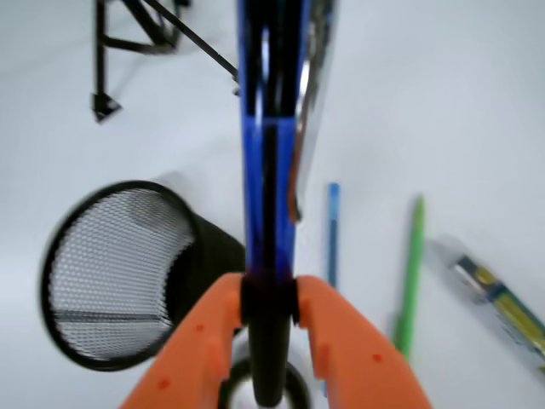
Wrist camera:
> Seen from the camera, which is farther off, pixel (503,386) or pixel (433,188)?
Pixel (433,188), it's more distant.
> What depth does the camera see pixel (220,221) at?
Looks like 25.3 cm.
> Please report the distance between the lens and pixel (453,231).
I'd estimate 21.0 cm.
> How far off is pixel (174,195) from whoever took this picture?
Roughly 14.7 cm.
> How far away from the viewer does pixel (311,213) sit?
23.8 cm or so.
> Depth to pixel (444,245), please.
About 20.8 cm from the camera.
